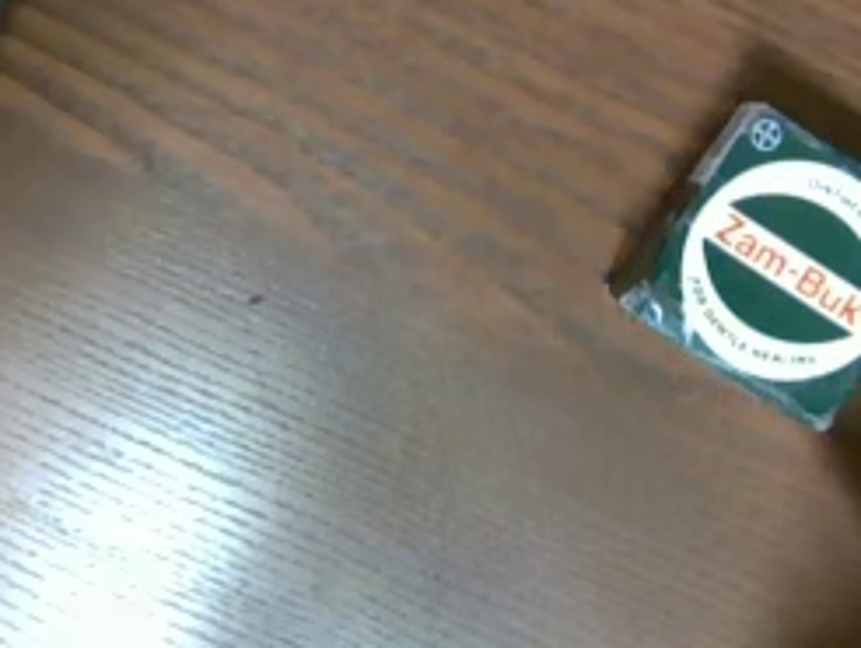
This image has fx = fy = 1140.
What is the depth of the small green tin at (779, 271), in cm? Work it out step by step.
Physical span ~ 6.1 cm
Edges: (717, 366), (853, 162)
Span in pixels = sqrt((853 - 717)**2 + (366 - 162)**2) = 245 px
Distance from the camera = focal length * physical span / span in pixels = 1140 * 6.1 / 245 = 28.4 cm
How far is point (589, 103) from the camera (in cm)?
31.1
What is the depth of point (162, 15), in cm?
31.7
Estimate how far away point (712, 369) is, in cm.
31.7
